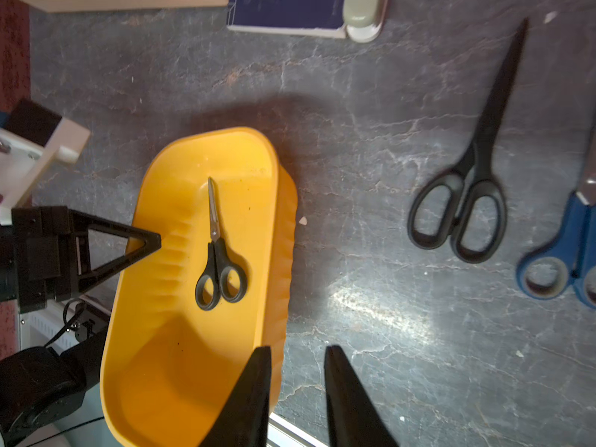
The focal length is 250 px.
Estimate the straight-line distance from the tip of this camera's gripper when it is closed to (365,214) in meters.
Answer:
0.18

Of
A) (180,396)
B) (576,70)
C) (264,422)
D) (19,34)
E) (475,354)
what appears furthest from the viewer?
(19,34)

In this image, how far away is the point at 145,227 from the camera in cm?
26.2

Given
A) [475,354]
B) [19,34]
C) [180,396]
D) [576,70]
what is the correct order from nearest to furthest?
[576,70] → [475,354] → [180,396] → [19,34]

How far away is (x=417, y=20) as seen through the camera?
0.699 feet

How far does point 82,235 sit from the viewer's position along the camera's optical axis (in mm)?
206

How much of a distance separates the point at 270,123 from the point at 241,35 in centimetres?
9.5

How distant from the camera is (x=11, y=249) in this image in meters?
0.17

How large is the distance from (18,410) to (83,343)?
3.99 inches

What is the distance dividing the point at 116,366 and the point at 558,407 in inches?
15.40

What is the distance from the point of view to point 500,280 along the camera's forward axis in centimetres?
21.7

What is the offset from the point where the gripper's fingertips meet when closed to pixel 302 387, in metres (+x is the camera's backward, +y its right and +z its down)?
(-0.205, 0.006, 0.133)

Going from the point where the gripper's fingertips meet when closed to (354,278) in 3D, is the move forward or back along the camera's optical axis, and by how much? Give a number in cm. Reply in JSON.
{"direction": "forward", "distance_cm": 16.5}

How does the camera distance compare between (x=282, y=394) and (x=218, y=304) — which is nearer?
(x=218, y=304)

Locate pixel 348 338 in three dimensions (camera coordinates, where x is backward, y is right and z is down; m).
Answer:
(-0.272, 0.054, 0.115)

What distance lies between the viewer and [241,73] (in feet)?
0.91

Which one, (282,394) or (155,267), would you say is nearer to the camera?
(155,267)

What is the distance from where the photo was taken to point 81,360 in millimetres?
347

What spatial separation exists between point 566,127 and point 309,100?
0.20 metres

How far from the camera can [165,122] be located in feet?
1.07

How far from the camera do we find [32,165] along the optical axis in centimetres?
19.7

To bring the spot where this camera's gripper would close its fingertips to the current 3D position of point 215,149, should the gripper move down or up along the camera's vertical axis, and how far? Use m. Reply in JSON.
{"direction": "up", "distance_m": 0.117}

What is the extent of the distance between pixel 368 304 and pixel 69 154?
303mm

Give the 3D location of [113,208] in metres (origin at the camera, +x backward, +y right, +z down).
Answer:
(-0.385, -0.289, -0.023)

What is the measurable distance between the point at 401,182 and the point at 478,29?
0.12 metres

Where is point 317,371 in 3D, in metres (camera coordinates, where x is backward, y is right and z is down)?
(-0.290, 0.022, 0.158)

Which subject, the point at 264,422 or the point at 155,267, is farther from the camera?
the point at 155,267
